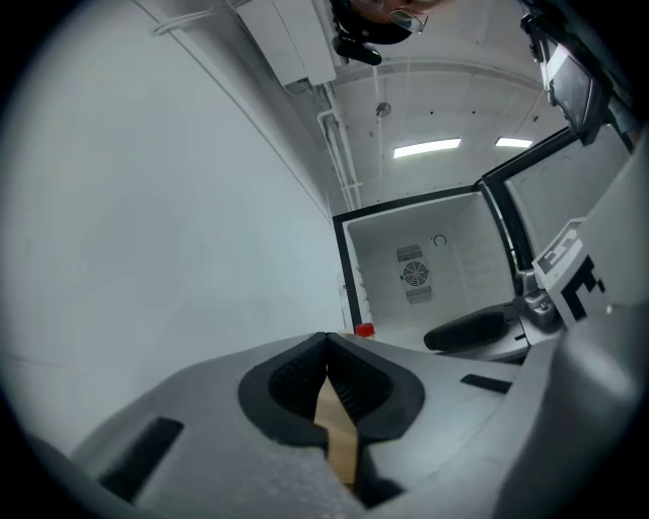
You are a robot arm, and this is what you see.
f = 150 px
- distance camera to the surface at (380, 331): 47.6 centimetres.
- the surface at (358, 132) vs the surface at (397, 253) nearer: The surface at (397, 253).
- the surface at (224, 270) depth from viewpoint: 46.6 centimetres.
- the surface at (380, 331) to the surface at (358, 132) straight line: 265.2 centimetres.
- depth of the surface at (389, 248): 51.0 centimetres.
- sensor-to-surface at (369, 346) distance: 8.5 centimetres.
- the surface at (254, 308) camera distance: 55.7 centimetres.
